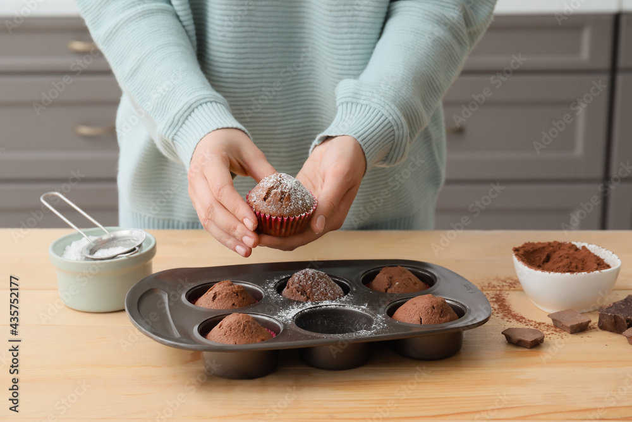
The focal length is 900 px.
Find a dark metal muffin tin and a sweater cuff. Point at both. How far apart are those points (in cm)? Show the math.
Dark metal muffin tin: pixel (302, 320), depth ≈ 79.0 cm
Sweater cuff: pixel (369, 133), depth ≈ 90.4 cm
Offset in the image plane ≈ 18.6 cm
Depth offset = 90.4 − 79.0 = 11.4 cm
Total distance = √(offset in the image plane² + depth offset²) = √(18.6² + 11.4²) = 21.8 cm
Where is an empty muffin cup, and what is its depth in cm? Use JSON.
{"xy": [338, 328], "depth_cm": 79.9}
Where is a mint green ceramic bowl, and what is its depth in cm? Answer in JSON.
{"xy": [98, 274], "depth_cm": 83.7}
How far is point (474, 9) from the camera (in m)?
1.037
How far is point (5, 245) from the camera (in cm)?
100.8
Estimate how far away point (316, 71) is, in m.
1.049
